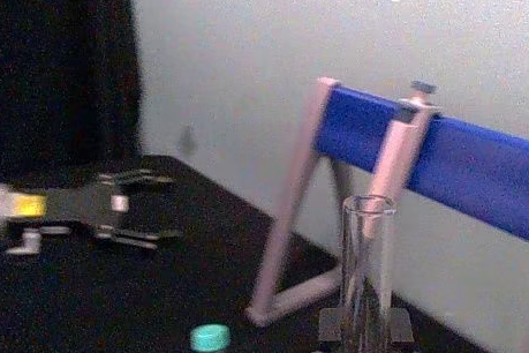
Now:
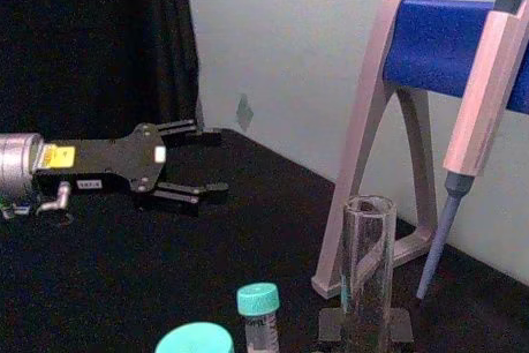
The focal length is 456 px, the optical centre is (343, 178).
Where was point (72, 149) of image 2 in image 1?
[41, 199]
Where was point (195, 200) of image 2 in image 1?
[151, 245]
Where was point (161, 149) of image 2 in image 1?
[121, 198]
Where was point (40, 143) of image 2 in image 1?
[11, 193]
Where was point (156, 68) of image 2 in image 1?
[98, 93]
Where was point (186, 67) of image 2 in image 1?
[129, 93]
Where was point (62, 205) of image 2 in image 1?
[36, 251]
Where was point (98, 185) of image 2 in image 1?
[64, 231]
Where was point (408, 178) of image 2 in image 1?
[335, 218]
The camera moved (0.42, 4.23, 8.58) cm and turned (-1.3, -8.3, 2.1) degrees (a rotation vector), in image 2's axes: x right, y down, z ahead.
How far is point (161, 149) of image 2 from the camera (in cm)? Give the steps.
Same point in image 1: (121, 198)
Lens distortion: small
Corrected for the turn = (121, 198) rotated by (1.3, 8.3, -2.1) degrees = (199, 193)
Shift in y = 193 - 149 = 44 px
Pixels from centre = 193 - 178 = 15 px
Depth = (focal length * move down - pixels from centre * move ahead) / shift = (456 * 4.23 - 15 * 8.58) / 44 = (1928.88 - 128.7) / 44 = 1800.18 / 44 = 40.9 cm
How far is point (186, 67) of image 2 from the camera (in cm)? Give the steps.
Same point in image 1: (129, 93)
Lens distortion: small
Corrected for the turn = (129, 93) rotated by (1.3, 8.3, -2.1) degrees = (201, 94)
Shift in y = 94 - 67 = 27 px
Pixels from centre = 94 - 178 = -84 px
Depth = (focal length * move down - pixels from centre * move ahead) / shift = (456 * 4.23 - (-84) * 8.58) / 27 = (1928.88 - (-720.72)) / 27 = 2649.6 / 27 = 98.1 cm
